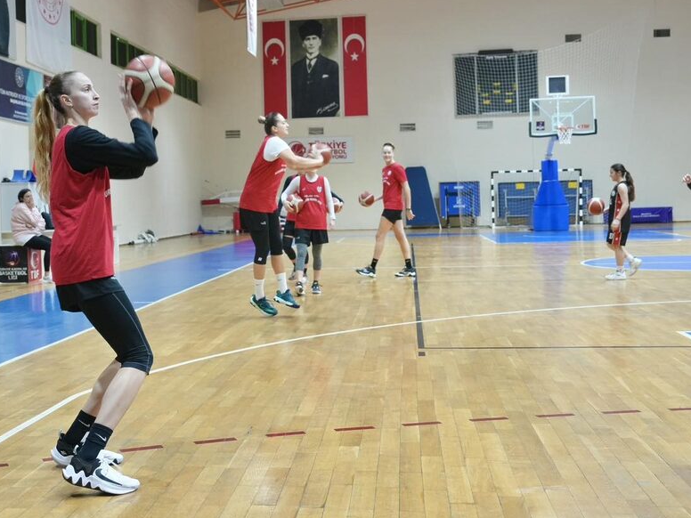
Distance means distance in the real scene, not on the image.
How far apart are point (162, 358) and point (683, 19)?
2541 cm

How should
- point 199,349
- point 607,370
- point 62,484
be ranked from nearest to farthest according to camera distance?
point 62,484 → point 607,370 → point 199,349

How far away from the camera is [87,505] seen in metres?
3.11

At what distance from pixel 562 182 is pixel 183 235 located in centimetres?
1255

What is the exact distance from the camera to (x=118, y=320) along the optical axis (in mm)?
3306

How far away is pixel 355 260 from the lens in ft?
48.9

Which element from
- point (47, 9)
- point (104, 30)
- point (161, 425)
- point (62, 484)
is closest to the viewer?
point (62, 484)

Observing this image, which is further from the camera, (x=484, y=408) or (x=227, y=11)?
(x=227, y=11)

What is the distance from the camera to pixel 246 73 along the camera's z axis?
2775 centimetres

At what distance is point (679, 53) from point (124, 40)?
1777cm

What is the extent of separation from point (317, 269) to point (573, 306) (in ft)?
10.3

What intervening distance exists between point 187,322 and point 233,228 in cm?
2005

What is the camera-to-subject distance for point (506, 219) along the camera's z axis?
26.9 meters

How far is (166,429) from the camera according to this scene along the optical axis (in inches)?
163

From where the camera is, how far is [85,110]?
129 inches

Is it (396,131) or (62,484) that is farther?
(396,131)

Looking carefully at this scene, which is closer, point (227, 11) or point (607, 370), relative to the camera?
point (607, 370)

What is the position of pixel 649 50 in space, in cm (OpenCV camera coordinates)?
(1005, -691, 2675)

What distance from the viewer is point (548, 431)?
3.99 metres

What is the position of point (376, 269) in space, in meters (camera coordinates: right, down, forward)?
(0.50, 0.17, 13.01)

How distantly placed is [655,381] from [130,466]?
324 centimetres

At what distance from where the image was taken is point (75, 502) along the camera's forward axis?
124 inches

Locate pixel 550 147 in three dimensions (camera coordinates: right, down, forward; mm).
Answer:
(5884, -3208, 23130)
